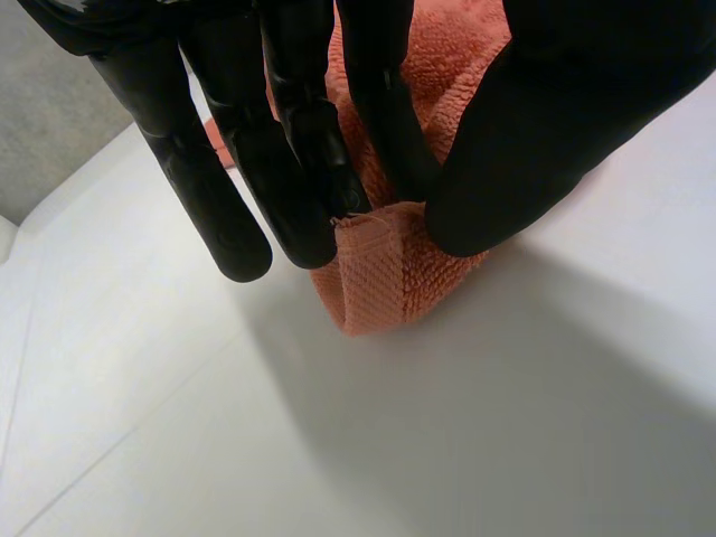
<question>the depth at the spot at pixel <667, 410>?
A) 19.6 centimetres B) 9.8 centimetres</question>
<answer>B</answer>
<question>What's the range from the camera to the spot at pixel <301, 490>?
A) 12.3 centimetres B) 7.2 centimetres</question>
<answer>A</answer>
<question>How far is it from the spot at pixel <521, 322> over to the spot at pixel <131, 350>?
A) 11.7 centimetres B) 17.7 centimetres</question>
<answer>B</answer>
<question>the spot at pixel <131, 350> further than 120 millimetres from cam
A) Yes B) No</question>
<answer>A</answer>
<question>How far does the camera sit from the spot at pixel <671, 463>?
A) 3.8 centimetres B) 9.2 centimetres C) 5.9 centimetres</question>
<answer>B</answer>
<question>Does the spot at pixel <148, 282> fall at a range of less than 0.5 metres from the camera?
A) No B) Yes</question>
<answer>B</answer>
